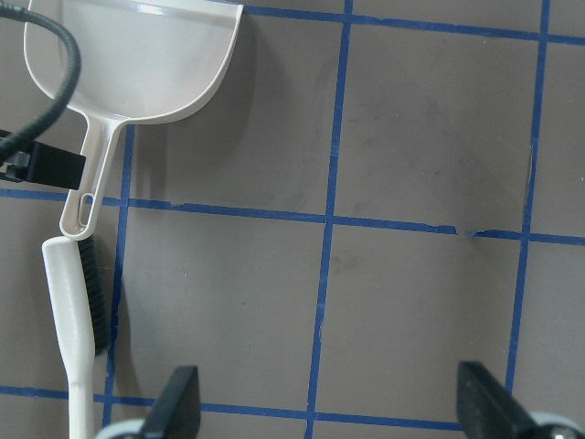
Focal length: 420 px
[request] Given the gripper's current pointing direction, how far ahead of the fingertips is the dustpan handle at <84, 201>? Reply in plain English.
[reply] The dustpan handle at <84, 201>: 30.1cm.
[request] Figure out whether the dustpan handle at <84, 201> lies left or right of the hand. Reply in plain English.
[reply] Left.
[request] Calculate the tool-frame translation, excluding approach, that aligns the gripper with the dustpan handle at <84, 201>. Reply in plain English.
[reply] The gripper should go 23.9cm left and 5.0cm up.
